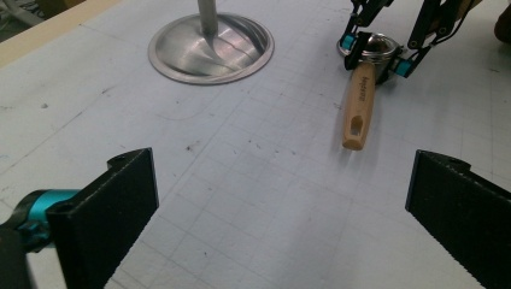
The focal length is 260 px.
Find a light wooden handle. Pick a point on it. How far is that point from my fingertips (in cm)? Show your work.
Where the fingertips would meet: pixel (277, 161), depth ≈ 11.4 cm
Light wooden handle: pixel (360, 102), depth ≈ 22.8 cm
Ahead = object depth - fingertip depth = 22.8 - 11.4 = 11.4 cm
Right of the fingertips ≈ 8.2 cm
Down from the fingertips ≈ -4.4 cm
Straight-line distance = √(ahead² + right² + down²) = √(11.4² + 8.2² + (-4.4)²) = 14.7 cm
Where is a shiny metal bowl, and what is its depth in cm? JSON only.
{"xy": [379, 46], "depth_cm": 29.3}
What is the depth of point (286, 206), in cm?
19.6
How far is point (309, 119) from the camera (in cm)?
24.7
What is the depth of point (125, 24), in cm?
34.0
